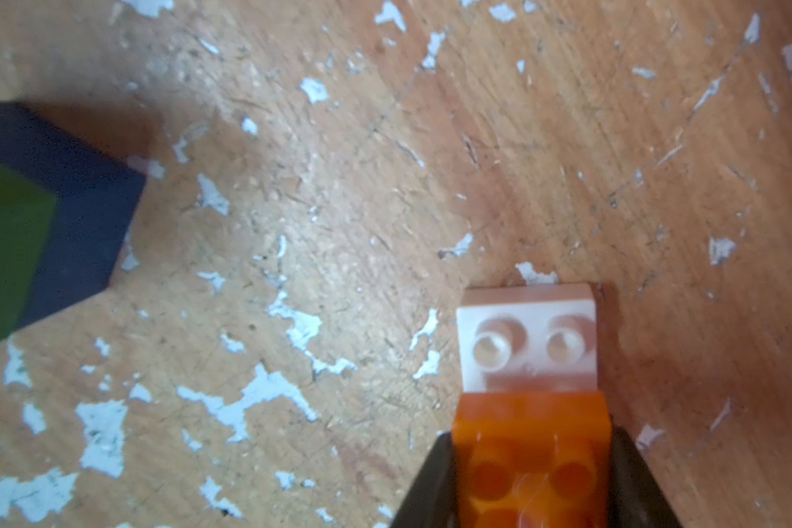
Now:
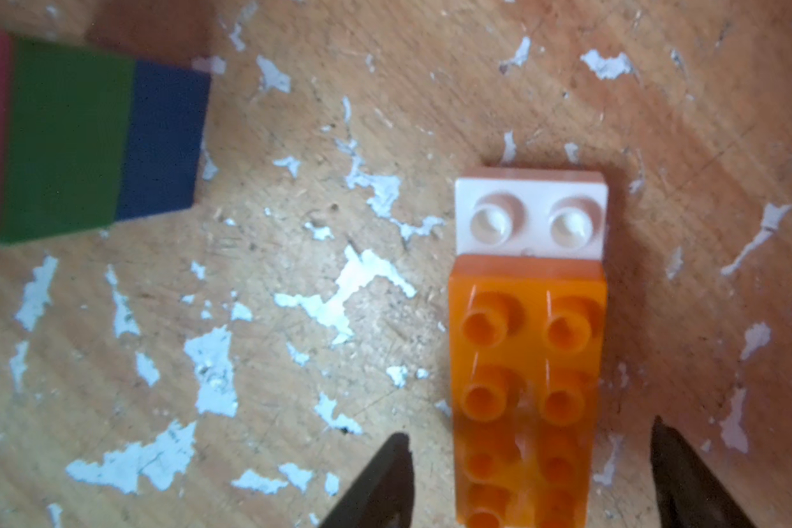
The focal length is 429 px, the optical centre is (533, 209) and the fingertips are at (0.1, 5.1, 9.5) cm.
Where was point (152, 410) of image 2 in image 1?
[33, 454]
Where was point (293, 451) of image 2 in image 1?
[171, 517]
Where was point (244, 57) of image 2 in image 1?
[185, 170]
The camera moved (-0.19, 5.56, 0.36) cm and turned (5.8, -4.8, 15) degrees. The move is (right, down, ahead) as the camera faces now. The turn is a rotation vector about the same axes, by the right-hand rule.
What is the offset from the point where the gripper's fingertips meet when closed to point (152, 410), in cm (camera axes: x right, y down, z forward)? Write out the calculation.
In image 1: (33, 454)
Lens distortion: small
With the camera's turn undone = (33, 454) rotated by (-5.8, 4.8, -15) degrees = (158, 610)
Parallax in y = 610 − 410 = 200 px
Pixels from centre = 610 − 209 = 401 px
Depth = (focal length × move down − pixels from centre × move ahead) / parallax = (429 × 5.56 − 401 × 0.36) / 200 = (2385.24 − 144.36) / 200 = 2240.88 / 200 = 11.2 cm
Right of the camera ≈ -10.0 cm
Down from the camera ≈ 4.9 cm
From the fingertips = (right, down, depth) − fingertips = (-10.0, 4.9, 11.2) − (0.1, 5.1, 9.5) = (-10.1, -0.2, 1.7) cm
Between the fingers? no
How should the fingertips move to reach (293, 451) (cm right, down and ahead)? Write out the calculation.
In image 1: (171, 517)
Lens distortion: small
With the camera's turn undone = (171, 517) rotated by (-5.8, 4.8, -15) degrees = (297, 651)
Parallax in y = 651 − 451 = 200 px
Pixels from centre = 651 − 209 = 442 px
Depth = (focal length × move down − pixels from centre × move ahead) / parallax = (429 × 5.56 − 442 × 0.36) / 200 = (2385.24 − 159.12) / 200 = 2226.12 / 200 = 11.1 cm
Right of the camera ≈ -6.2 cm
Down from the camera ≈ 5.8 cm
From the fingertips = (right, down, depth) − fingertips = (-6.2, 5.8, 11.1) − (0.1, 5.1, 9.5) = (-6.3, 0.7, 1.6) cm
Between the fingers? no
